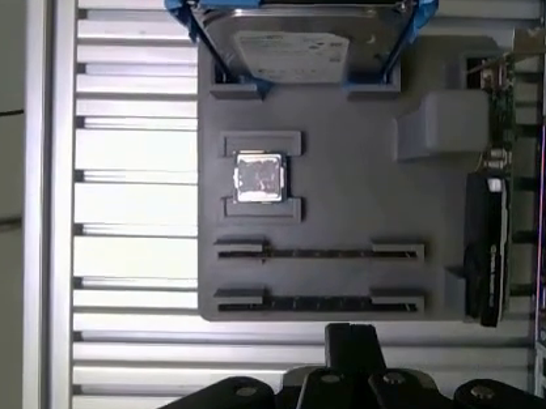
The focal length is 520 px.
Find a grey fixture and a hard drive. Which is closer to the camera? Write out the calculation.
Grey fixture: pixel (327, 154), depth: about 36.9 cm
Hard drive: pixel (300, 45), depth: about 26.9 cm
Compare the depths: 26.9 < 36.9
Closer: hard drive
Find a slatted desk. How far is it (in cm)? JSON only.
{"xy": [131, 58], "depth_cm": 37.5}
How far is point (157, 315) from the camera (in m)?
0.377
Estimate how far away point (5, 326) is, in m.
1.125
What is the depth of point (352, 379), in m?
0.114
